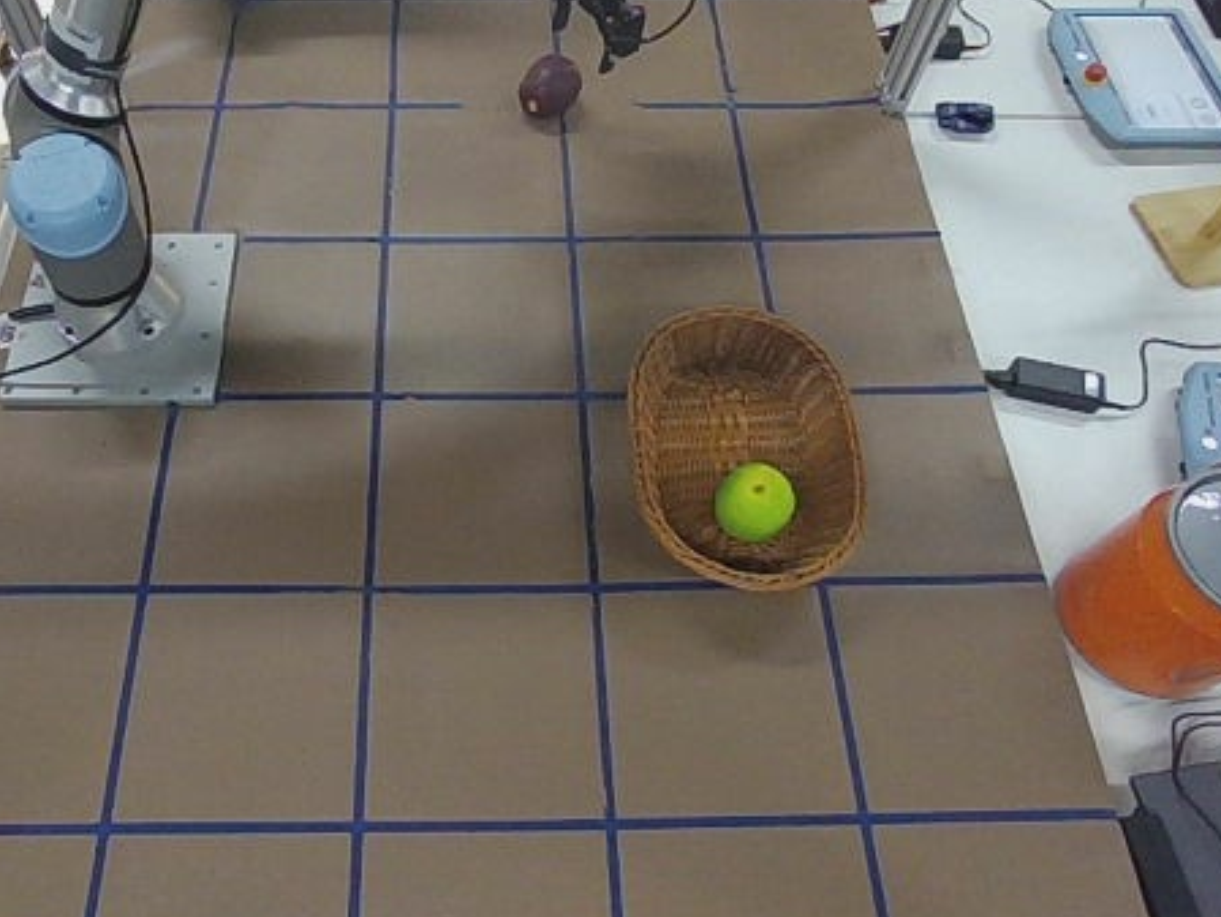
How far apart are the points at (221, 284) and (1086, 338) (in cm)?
111.8
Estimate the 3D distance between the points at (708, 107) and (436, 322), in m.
0.529
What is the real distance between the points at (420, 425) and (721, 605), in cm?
39.0
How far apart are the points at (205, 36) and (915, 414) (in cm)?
112.5
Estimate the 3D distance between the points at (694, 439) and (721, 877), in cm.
45.3
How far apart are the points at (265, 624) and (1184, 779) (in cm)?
90.8
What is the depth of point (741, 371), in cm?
117.8
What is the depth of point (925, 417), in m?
1.159
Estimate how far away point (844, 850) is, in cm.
93.0
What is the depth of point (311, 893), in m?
0.917
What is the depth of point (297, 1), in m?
1.528
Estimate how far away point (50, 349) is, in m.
1.193
